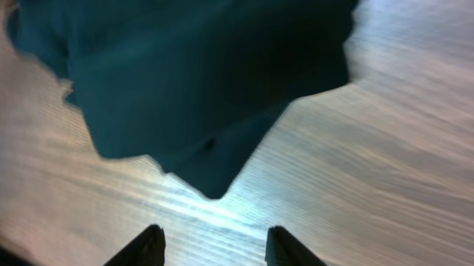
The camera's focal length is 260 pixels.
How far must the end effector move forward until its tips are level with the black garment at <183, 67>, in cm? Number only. 13.5
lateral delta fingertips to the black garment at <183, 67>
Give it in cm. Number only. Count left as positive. 2.5
